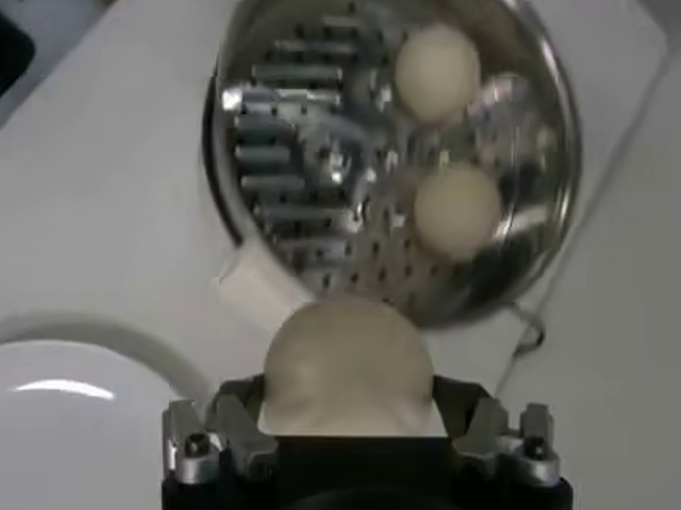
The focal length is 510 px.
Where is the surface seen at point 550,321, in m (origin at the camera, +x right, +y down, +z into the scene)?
(0.254, 0.081, 0.627)

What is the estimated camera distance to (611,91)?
0.733 metres

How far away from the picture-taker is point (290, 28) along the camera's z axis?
417 mm

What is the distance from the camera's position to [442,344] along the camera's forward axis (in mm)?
602

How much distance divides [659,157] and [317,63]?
1.615 ft

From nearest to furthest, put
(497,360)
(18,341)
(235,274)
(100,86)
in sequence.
(235,274) → (18,341) → (100,86) → (497,360)

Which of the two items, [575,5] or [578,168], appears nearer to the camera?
[578,168]

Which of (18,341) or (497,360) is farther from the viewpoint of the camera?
(497,360)

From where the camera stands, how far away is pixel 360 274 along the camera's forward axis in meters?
0.420

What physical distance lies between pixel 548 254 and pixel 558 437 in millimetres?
218

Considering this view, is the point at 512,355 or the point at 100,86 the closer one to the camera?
the point at 100,86

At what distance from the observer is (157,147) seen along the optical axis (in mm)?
512

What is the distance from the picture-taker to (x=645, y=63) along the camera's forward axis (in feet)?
2.497

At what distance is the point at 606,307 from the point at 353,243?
1.073 feet

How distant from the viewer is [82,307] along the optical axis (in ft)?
1.557

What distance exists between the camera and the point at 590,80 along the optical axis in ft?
2.370

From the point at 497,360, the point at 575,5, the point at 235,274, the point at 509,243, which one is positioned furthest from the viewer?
the point at 575,5

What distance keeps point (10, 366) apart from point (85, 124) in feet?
0.772

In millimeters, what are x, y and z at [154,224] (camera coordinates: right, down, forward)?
(-186, -30, 504)

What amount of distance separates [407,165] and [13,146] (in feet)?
1.195

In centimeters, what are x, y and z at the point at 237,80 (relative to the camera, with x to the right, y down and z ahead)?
(-7.8, -13.1, 38.7)

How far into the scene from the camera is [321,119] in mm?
417

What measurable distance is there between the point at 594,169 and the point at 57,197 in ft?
2.166
